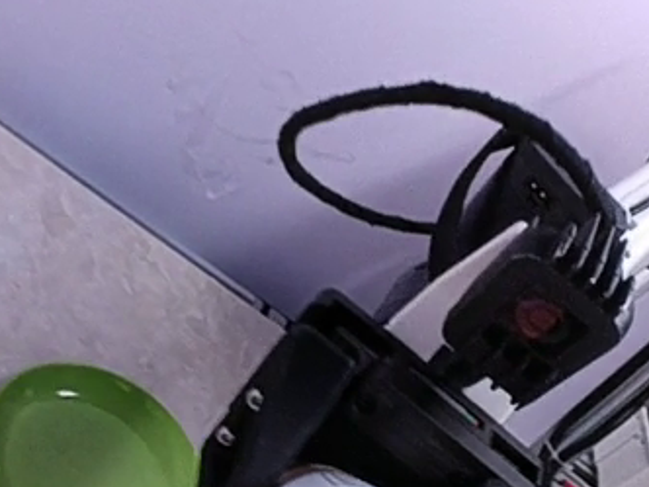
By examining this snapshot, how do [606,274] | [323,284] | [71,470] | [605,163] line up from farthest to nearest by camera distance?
[323,284], [605,163], [71,470], [606,274]

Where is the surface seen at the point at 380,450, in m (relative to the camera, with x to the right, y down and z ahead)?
(0.018, 0.064, 0.209)

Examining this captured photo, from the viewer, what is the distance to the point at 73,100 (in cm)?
67.8

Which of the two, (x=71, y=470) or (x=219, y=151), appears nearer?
(x=71, y=470)

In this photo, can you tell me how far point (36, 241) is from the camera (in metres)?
0.523

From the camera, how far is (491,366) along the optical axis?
0.187m

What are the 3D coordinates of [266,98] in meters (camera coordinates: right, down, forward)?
(-0.053, -0.138, 0.651)

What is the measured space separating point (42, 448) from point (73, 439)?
0.96 inches

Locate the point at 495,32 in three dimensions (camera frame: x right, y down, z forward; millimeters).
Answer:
(157, -189, 593)

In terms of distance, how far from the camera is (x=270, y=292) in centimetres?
74.1

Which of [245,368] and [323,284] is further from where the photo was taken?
[323,284]

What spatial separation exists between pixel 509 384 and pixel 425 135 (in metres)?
0.479

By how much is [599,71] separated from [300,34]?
0.278 metres

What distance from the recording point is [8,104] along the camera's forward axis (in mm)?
688

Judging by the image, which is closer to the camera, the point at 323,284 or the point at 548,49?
the point at 548,49

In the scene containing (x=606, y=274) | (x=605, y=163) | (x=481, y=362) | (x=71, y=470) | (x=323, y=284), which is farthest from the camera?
(x=323, y=284)

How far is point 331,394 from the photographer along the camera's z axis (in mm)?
192

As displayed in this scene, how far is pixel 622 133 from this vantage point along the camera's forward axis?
613 millimetres

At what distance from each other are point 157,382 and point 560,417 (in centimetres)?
48.8

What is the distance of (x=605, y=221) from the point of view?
6.61 inches

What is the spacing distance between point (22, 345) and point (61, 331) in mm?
37

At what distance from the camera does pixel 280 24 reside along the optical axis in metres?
0.618

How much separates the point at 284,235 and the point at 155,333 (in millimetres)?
213
